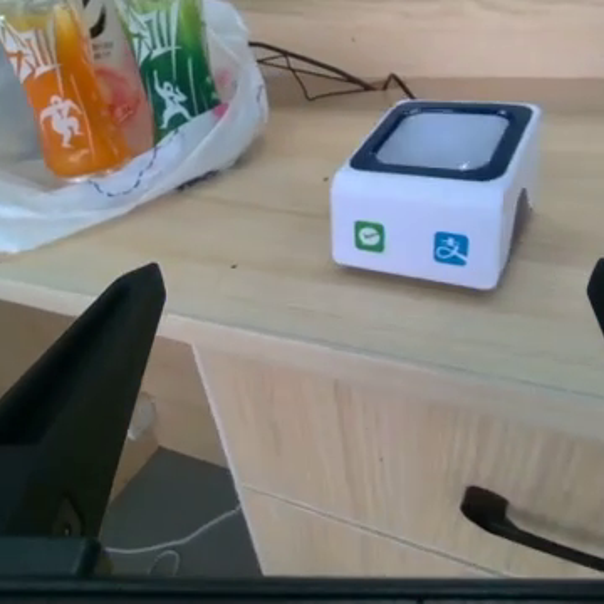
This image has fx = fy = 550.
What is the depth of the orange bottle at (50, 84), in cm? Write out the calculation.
Real span ≈ 5.4 cm
Endpoints: (27, 93), (93, 69)
Span in the image = √((93 - 27)² + (93 - 69)²) = 70 px
Depth = focal length · real span / span in the image = 550 · 5.4 / 70 = 42.4 cm
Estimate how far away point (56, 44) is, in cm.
41.9
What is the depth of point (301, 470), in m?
0.37
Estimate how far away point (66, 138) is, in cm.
45.0
